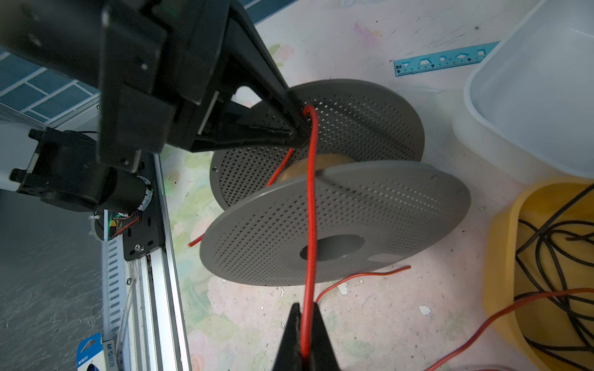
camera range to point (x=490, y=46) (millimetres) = 316
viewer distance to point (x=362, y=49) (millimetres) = 369
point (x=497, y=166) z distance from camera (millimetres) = 254
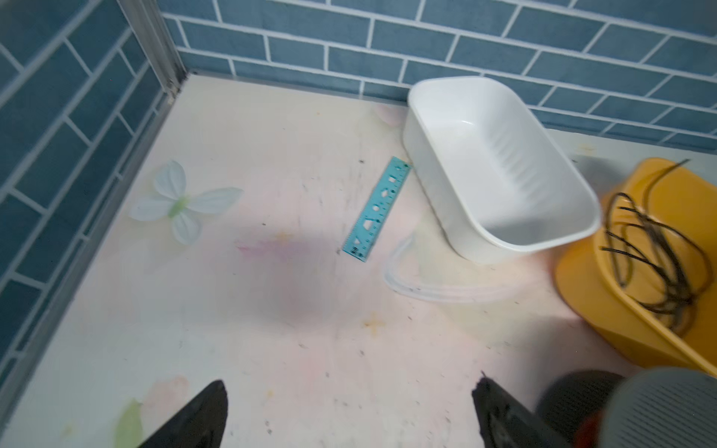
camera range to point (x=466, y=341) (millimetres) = 263
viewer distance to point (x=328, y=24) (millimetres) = 361
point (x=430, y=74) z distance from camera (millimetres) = 408
